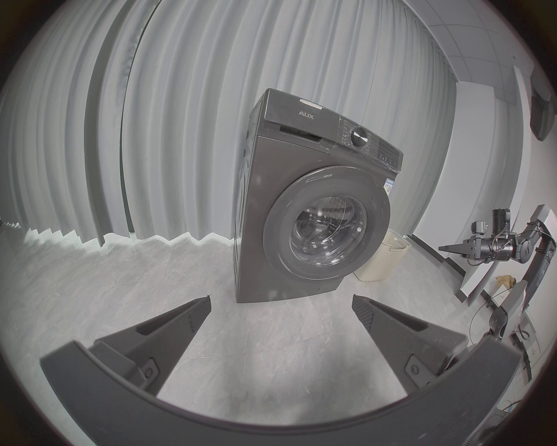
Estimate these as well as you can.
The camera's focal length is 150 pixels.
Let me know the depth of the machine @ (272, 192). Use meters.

0.427 meters

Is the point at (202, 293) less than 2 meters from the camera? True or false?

true

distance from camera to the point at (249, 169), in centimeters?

38.3 centimeters

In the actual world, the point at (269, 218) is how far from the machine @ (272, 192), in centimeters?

7.6 centimeters

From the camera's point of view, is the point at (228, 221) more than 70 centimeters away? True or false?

true

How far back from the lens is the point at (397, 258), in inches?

36.4 inches

